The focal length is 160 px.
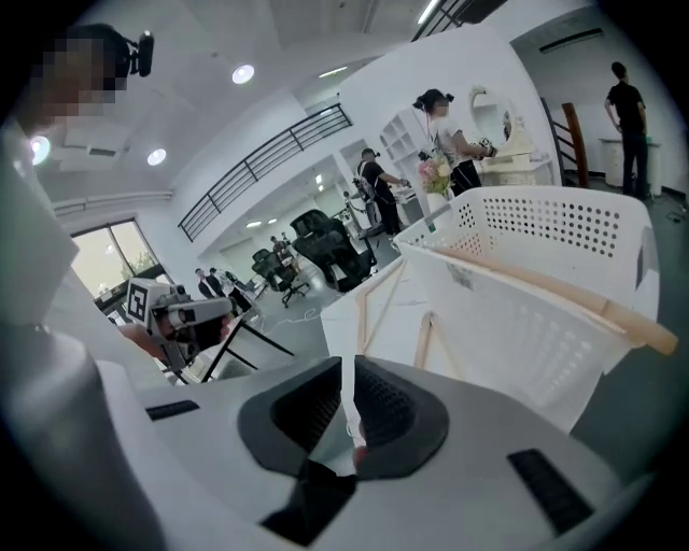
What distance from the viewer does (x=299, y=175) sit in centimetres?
390.9

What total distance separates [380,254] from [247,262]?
174.24 inches

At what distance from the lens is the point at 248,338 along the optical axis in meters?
2.75

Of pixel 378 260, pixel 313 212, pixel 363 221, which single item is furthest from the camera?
pixel 363 221

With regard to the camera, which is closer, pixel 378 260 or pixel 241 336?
pixel 378 260

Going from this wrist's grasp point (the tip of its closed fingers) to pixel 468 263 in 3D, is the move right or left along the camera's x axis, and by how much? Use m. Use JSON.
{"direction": "right", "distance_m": 0.141}

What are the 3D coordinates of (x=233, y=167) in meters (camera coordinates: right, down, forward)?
(-3.091, -3.010, 3.421)

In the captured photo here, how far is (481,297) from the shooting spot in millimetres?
151

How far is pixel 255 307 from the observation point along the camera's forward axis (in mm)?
4123

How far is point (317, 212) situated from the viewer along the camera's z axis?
4.027ft

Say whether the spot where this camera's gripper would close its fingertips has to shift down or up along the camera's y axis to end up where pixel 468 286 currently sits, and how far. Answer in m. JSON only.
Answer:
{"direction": "up", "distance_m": 0.042}

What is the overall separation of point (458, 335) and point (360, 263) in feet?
4.10

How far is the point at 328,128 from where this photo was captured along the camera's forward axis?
3429mm

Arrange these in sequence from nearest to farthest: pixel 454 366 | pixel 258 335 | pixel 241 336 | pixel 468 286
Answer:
pixel 468 286 < pixel 454 366 < pixel 258 335 < pixel 241 336

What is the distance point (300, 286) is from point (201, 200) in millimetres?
4167

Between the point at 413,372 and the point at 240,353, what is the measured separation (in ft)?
10.68

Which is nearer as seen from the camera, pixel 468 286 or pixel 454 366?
pixel 468 286

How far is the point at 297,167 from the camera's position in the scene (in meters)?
3.71

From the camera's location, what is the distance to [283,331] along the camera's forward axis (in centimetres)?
228.3

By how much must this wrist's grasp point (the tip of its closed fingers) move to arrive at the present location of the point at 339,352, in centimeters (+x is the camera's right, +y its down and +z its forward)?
(-1.2, 16.1, 33.3)

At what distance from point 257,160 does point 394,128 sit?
356.5 centimetres

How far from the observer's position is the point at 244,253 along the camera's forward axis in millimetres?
4837

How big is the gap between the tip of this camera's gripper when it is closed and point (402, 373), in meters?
0.05

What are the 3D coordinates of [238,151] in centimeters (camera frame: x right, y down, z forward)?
(-291.8, -342.2, 327.5)

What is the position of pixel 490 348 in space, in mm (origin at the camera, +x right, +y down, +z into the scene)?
(201, 99, 173)

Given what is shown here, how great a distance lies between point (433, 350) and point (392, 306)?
19.5 centimetres

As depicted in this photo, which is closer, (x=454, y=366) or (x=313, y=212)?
(x=454, y=366)
